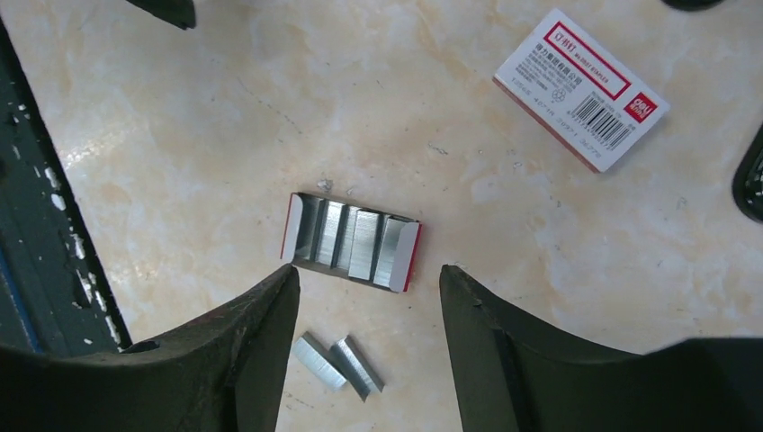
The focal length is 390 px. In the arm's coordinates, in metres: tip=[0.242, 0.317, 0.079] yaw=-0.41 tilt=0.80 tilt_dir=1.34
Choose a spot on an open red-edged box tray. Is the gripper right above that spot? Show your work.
Open red-edged box tray: pixel (351, 244)
Going straight down, the gripper lands at: (391, 249)
Gap right in the picture ≈ -0.023 m
Gap up in the picture ≈ 0.001 m
Picture right, in the arm's axes = (cos(yaw), sin(yaw)) = (cos(-0.41), sin(-0.41)) = (0.917, -0.399)
Picture up, in the arm's axes = (-sin(yaw), cos(yaw)) = (0.399, 0.917)
Move = gap right * picture right + gap up * picture up = -0.023 * (0.917, -0.399) + 0.001 * (0.399, 0.917) = (-0.021, 0.010) m
Target = tip + move = (0.242, 0.317) + (-0.021, 0.010) = (0.221, 0.327) m
Distance to move = sqrt((-0.021)^2 + 0.010^2) = 0.023 m
Lined up (within 0.02 m)? 0.023 >= 0.02, so no
